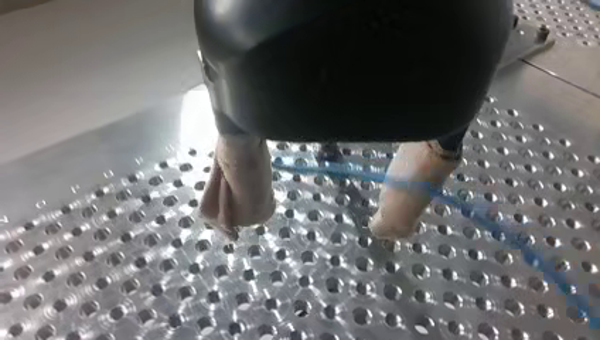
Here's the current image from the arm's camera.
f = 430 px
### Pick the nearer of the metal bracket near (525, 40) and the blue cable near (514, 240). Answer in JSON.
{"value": "blue cable"}

